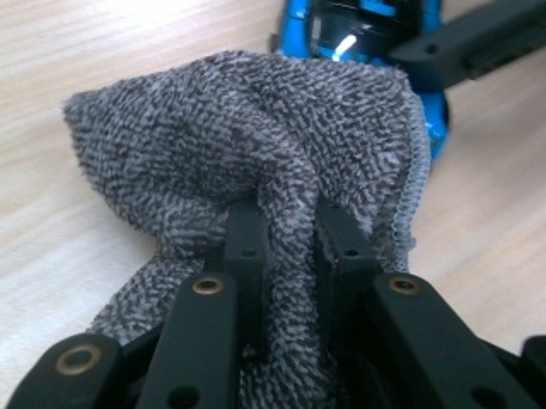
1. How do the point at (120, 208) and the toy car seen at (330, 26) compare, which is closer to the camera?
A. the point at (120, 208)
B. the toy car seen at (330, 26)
A
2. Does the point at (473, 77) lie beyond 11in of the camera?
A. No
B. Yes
A
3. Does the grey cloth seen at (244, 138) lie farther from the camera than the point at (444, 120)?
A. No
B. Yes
A
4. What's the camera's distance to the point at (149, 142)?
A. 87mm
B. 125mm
A
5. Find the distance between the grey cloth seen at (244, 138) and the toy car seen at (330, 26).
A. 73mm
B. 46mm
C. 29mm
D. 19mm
A
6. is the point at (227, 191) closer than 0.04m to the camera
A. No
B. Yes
A
